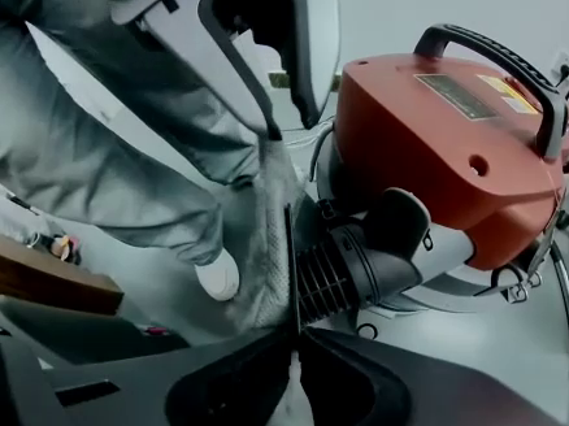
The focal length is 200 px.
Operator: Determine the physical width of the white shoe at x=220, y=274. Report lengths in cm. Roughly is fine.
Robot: 11 cm
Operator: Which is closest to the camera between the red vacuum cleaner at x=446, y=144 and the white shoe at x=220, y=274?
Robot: The red vacuum cleaner
